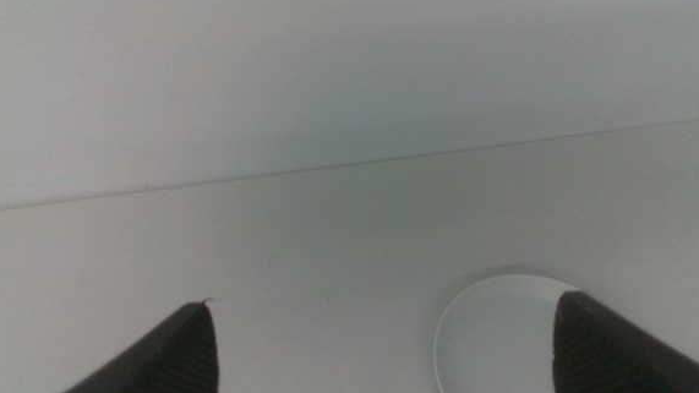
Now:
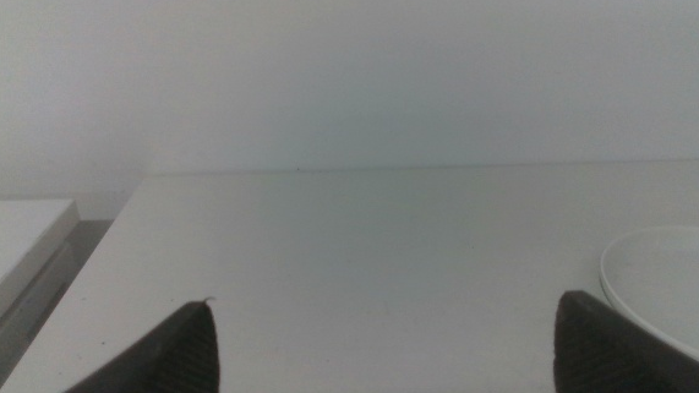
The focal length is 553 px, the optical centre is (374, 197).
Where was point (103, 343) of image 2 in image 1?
out of view
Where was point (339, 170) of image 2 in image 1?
[204, 193]
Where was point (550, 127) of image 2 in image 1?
[416, 131]
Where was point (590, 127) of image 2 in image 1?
[454, 127]
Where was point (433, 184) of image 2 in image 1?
[301, 209]
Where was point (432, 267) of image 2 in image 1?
[297, 341]
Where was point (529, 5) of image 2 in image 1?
[389, 29]
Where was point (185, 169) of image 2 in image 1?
[32, 205]
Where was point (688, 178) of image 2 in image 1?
[538, 182]
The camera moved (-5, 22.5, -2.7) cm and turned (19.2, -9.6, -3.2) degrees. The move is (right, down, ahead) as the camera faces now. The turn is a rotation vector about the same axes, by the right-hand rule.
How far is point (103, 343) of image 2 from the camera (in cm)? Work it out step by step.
Same point in image 1: out of view, so can't triangulate
Depth by eye ≈ 38.0 cm
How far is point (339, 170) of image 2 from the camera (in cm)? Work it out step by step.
Same point in image 1: (204, 193)
Lens distortion: small
With the camera's turn undone = (204, 193) rotated by (-19.2, 9.6, 3.2) degrees = (291, 375)
Parallax in y = 375 - 170 = 205 px
Pixels from centre = 375 - 197 = 178 px
Depth = (focal length · move down - pixels from centre · move ahead) / parallax = (553 · 22.5 - 178 · (-2.7)) / 205 = (12442.5 - (-480.6)) / 205 = 12923.1 / 205 = 63.0 cm
